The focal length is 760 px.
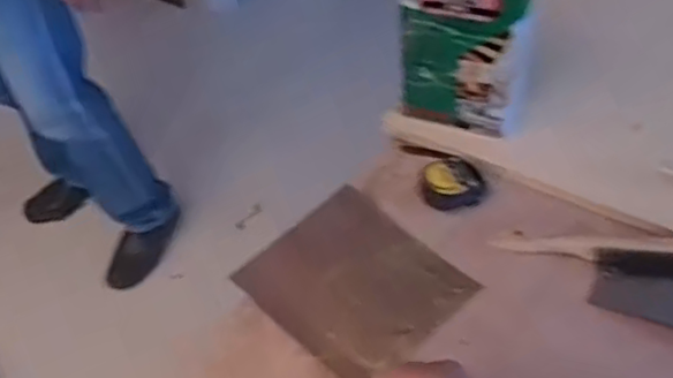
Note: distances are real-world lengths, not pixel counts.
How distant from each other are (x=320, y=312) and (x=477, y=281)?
18.8 cm

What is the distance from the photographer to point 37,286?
2.046 metres

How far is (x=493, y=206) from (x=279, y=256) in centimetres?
28.1

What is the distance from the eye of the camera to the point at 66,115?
5.278 ft

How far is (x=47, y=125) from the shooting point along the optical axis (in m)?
1.632

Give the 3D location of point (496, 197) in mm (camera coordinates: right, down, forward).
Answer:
(201, 11, 960)

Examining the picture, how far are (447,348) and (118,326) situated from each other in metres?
1.033

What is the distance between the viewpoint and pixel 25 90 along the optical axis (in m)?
1.582

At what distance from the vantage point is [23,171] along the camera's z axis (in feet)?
7.375

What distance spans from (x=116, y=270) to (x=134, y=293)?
0.112 metres

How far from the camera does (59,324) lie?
177.6 cm

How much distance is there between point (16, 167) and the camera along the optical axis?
2244mm

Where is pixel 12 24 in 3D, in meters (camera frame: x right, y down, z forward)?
(-0.640, -0.324, 1.475)

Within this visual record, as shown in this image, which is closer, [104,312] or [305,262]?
[305,262]

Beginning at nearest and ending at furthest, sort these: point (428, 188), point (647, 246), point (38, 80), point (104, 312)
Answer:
point (647, 246) < point (428, 188) < point (38, 80) < point (104, 312)

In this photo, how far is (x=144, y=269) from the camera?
1.829m

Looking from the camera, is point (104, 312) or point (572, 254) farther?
point (104, 312)

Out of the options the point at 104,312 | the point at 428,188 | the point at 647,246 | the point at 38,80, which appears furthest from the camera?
the point at 104,312

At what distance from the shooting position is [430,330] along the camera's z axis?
2.697ft

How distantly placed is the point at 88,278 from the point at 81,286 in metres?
0.031

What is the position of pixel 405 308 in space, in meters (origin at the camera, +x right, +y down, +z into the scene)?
(0.075, 0.131, 0.833)

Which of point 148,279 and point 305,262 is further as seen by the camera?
point 148,279
